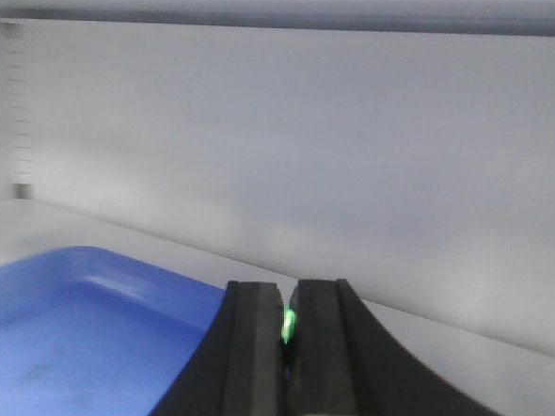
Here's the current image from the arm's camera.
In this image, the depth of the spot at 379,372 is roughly 78mm.
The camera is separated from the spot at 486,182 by 423mm.
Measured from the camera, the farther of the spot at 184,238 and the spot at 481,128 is the spot at 184,238.
